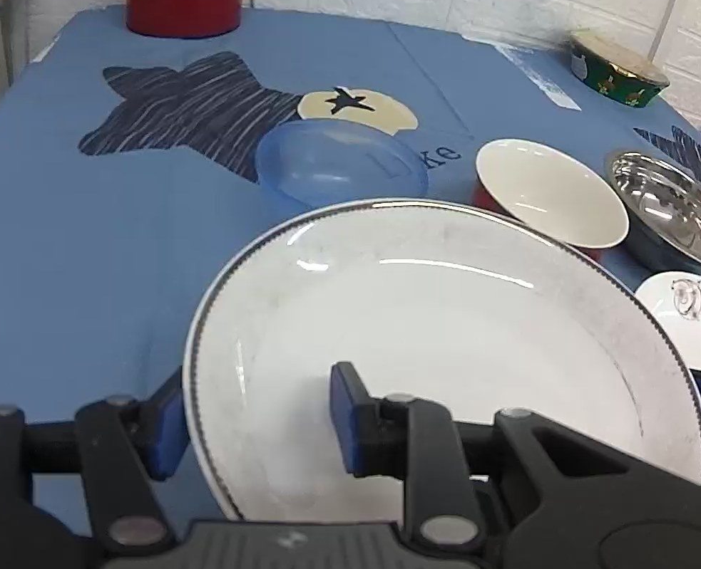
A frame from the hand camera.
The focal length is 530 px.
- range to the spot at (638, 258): 0.36m
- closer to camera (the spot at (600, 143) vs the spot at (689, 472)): the spot at (689, 472)
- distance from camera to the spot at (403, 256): 0.20m
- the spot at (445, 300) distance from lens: 0.19m
